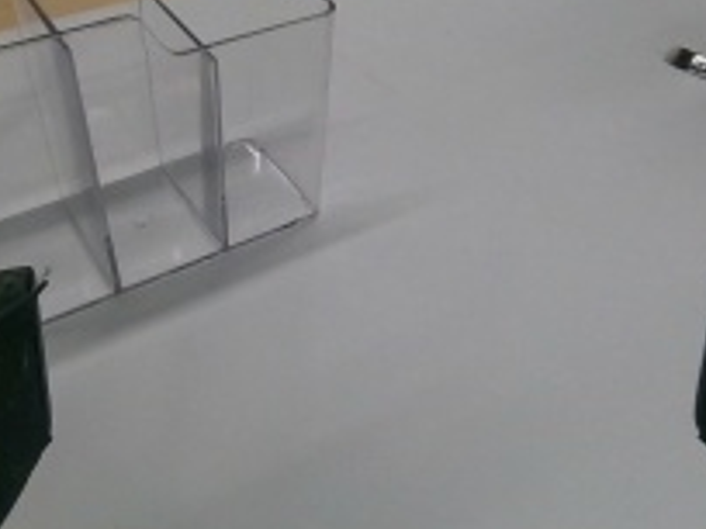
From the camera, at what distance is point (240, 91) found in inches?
8.90

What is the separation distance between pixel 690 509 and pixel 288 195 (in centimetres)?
15.9

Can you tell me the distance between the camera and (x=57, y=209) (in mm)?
214

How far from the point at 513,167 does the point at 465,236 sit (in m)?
0.050

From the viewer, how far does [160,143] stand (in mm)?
221

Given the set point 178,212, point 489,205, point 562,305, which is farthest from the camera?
point 489,205

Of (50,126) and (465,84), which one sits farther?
(465,84)

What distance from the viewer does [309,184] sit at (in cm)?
27.5

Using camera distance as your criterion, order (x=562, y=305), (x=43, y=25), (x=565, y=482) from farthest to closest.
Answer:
(x=562, y=305) → (x=565, y=482) → (x=43, y=25)

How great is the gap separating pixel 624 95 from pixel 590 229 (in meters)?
0.103

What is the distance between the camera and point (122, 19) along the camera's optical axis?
186 millimetres

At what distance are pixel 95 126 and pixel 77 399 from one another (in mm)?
83

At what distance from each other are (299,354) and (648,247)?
0.142 meters

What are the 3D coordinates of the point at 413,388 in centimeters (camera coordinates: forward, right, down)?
(23.7, 1.8, 3.9)

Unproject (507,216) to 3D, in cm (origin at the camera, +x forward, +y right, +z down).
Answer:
(29.8, 5.9, -1.9)

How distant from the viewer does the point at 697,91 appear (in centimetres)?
37.1

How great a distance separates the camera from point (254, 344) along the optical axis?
244 millimetres

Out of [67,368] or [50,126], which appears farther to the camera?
[67,368]

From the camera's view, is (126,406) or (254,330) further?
(254,330)

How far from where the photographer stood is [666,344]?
25.8 cm

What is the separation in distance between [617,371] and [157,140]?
16.3 cm

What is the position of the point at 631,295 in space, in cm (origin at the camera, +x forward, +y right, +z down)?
(27.3, 9.8, 1.1)

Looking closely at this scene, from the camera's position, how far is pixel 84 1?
23.7 centimetres
